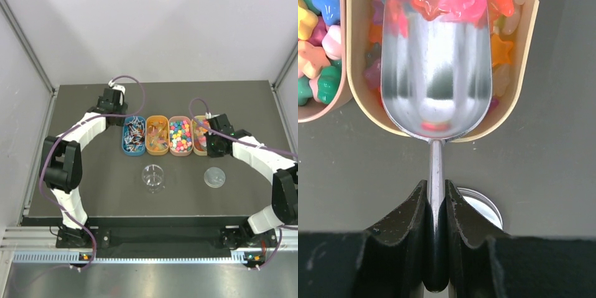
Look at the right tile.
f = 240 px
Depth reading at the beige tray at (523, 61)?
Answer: 136 mm.
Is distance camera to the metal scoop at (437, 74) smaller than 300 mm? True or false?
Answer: True.
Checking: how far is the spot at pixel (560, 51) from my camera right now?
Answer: 172 mm.
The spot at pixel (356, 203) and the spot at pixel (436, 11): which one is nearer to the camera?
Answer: The spot at pixel (436, 11).
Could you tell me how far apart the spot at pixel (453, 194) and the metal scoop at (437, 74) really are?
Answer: 58 mm.
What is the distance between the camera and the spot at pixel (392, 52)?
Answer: 116 mm.
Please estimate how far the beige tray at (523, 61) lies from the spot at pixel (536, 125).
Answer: 69 mm.
